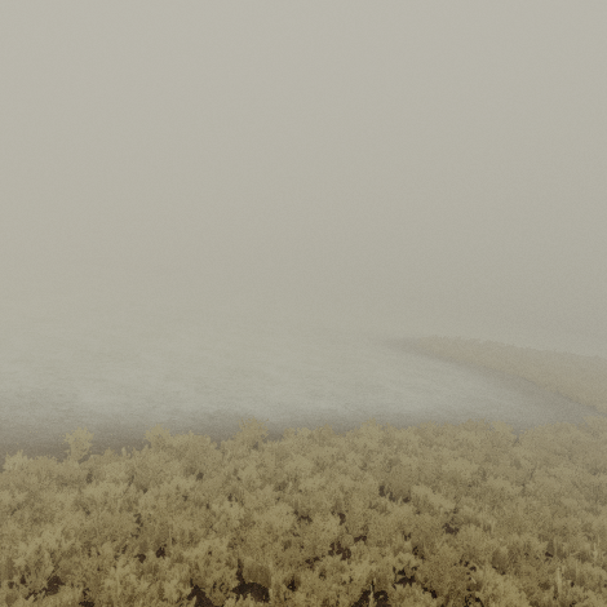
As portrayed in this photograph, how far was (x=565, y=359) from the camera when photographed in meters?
32.0

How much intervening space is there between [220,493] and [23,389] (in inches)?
319

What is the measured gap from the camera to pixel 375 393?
16.8 metres

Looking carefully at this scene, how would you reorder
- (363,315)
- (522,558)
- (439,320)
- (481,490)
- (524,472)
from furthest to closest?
(439,320)
(363,315)
(524,472)
(481,490)
(522,558)

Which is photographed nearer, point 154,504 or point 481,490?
point 154,504

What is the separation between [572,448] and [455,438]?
3.47 meters

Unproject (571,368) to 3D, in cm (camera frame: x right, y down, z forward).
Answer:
(1810, 441, 2700)

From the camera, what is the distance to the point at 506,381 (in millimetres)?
22243

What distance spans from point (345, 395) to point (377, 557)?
9569 millimetres

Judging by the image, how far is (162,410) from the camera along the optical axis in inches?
481

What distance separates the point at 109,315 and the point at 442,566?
23.8 meters

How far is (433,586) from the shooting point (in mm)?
6254

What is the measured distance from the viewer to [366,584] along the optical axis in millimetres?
6238

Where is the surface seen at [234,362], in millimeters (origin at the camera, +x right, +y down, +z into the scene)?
(-3040, 2620, 19015)

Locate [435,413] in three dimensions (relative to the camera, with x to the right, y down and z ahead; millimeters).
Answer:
(4863, 4021, 15048)

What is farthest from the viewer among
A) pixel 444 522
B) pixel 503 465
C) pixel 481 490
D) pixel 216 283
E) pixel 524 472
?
pixel 216 283

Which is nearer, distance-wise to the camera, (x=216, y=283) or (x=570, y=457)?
(x=570, y=457)

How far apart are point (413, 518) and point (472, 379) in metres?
16.2

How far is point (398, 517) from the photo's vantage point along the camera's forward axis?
7.00m

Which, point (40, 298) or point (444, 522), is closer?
point (444, 522)
